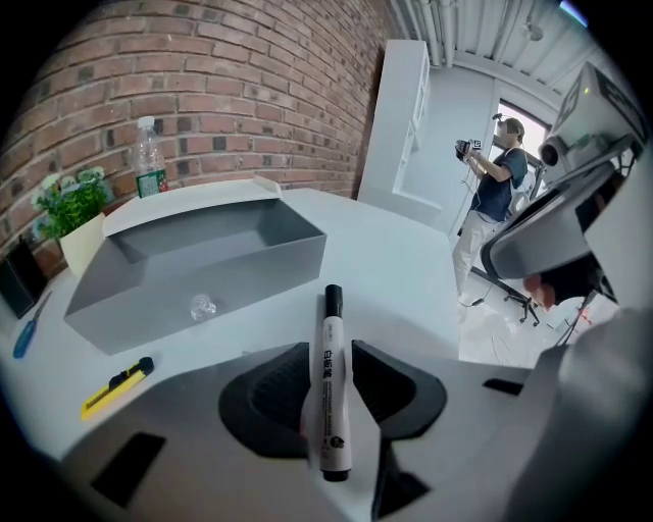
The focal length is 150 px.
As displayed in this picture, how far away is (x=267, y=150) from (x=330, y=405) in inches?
26.21

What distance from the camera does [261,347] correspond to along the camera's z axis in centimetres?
10.5

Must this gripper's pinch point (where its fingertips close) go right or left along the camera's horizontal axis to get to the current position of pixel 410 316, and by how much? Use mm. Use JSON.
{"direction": "right", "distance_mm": 78}

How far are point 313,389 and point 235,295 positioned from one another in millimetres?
93

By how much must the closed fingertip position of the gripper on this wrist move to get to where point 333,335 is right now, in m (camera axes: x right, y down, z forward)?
(-0.006, 0.001, 0.000)

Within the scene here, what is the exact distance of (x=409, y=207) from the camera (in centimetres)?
95.3

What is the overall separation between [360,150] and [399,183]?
1.262 feet

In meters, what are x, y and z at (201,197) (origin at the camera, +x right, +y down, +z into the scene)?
(-0.177, -0.091, 0.166)

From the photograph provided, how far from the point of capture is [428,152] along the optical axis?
4.394 feet

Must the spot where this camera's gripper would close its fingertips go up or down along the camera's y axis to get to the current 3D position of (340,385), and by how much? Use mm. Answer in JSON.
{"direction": "down", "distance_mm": 31}

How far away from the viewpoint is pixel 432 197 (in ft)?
5.07

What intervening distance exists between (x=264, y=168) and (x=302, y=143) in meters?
0.22

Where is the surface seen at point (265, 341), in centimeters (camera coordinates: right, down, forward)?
(-5.1, 6.2, 10.9)

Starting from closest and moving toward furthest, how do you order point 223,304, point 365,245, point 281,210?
1. point 223,304
2. point 281,210
3. point 365,245

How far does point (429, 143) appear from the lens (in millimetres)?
1280

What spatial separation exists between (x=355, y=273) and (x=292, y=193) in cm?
48.0

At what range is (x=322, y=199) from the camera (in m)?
0.51

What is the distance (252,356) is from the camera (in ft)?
0.33

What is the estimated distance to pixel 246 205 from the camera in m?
0.20

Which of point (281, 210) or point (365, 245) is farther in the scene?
point (365, 245)

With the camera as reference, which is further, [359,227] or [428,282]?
[359,227]

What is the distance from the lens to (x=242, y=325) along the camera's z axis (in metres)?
0.12

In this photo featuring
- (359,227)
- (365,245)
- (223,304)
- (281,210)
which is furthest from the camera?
(359,227)

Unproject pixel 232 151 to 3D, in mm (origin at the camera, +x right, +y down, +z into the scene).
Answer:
(-299, -344, 362)

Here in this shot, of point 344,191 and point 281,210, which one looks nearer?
point 281,210

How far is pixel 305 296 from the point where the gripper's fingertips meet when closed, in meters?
0.06

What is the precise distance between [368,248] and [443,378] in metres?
0.21
